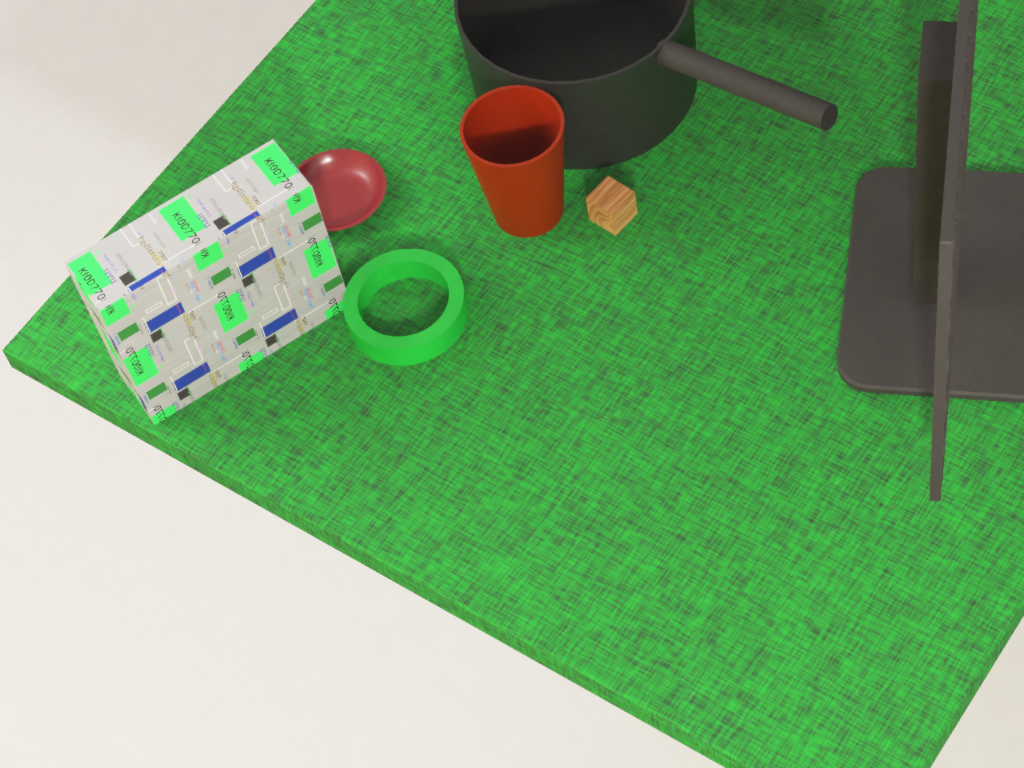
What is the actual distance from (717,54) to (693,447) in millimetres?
403

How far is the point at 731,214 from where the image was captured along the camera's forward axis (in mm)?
1900

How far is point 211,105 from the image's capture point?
3.087 m

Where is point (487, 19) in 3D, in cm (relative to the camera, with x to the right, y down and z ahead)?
(-2.1, -31.9, 200.1)

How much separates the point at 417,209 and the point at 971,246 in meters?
0.464

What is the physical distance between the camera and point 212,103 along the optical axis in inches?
121.59

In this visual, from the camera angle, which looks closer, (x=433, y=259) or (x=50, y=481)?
(x=433, y=259)

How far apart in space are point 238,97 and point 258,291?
0.294m

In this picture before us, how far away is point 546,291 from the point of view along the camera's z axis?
188.1cm

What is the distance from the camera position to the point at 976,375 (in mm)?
1771

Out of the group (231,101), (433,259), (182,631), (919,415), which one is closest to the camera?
(919,415)

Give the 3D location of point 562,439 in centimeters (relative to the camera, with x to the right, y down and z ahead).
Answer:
(4.0, 4.4, 180.0)

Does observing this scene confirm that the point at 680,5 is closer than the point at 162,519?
Yes

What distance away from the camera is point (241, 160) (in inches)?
70.44

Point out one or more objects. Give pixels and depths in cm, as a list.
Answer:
- bowl [345, 186]: 196.5 cm
- cup [515, 139]: 190.4 cm

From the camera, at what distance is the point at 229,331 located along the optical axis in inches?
72.09

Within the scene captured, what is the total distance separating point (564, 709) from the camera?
8.293 ft

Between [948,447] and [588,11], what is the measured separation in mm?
547
